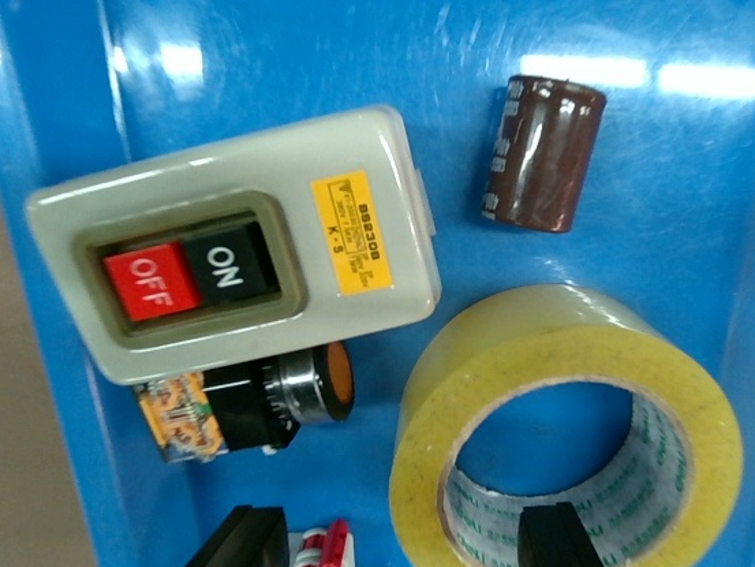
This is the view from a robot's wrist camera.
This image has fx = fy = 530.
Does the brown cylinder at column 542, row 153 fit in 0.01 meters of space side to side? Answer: No
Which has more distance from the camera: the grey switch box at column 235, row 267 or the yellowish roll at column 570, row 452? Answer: yellowish roll
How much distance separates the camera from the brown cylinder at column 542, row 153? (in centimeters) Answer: 15.4
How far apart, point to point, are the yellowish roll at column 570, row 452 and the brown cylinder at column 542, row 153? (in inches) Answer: 4.8
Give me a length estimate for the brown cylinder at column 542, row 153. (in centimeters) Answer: 4.2
